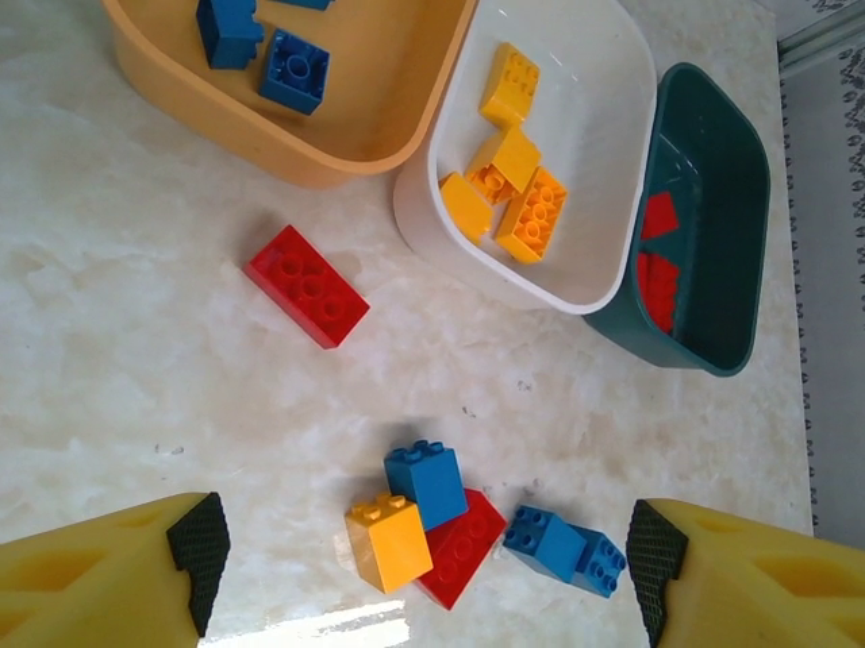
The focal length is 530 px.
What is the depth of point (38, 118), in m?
0.247
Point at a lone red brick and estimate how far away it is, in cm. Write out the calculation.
Location: (306, 285)
Edge pixels: (265, 246), (350, 331)
Span in pixels = √((350 - 265)² + (331 - 246)²) = 120 px
Physical span ≈ 6.4 cm
Distance from the camera = focal length · physical span / span in pixels = 530 · 6.4 / 120 = 28.3 cm
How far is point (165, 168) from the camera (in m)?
0.274
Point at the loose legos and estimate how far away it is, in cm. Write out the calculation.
Location: (425, 483)
Edge pixels: (413, 445), (440, 524)
Span in pixels = √((440 - 413)² + (524 - 445)²) = 83 px
Physical span ≈ 4.7 cm
Distance from the camera = focal length · physical span / span in pixels = 530 · 4.7 / 83 = 30.0 cm
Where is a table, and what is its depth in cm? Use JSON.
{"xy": [122, 366], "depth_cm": 25.4}
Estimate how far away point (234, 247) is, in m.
0.289
